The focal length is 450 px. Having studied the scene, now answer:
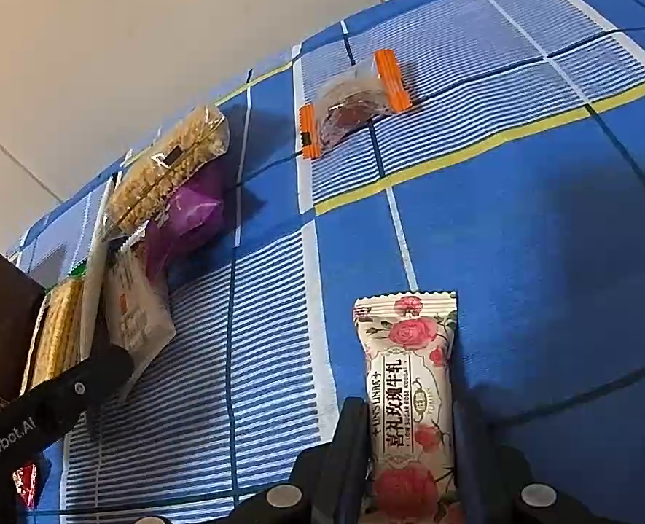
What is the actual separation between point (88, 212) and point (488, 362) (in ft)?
1.132

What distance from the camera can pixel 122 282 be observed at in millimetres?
223

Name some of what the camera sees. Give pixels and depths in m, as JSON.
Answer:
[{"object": "orange-ended candy", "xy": [354, 103], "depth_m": 0.201}, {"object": "rose-printed candy", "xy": [412, 409], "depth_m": 0.110}, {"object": "cloth", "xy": [638, 256], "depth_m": 0.114}]

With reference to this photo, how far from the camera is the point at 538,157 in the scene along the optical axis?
0.153m

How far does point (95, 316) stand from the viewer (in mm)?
217

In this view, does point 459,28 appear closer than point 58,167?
Yes

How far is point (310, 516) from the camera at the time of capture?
2.87 inches

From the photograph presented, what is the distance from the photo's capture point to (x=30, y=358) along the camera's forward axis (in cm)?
24.5

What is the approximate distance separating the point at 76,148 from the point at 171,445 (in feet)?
1.166

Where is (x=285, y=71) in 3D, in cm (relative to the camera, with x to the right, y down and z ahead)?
(-3.0, -13.2, 29.3)

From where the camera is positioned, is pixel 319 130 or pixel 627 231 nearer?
pixel 627 231

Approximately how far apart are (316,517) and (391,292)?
93 mm

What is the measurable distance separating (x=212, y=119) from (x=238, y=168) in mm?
45

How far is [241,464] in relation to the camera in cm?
14.7

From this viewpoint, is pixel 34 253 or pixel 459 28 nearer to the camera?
pixel 459 28

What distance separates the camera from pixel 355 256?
6.73 inches

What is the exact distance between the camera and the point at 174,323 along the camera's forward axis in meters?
0.206

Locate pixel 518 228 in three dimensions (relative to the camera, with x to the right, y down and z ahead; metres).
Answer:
(0.066, -0.012, 0.142)
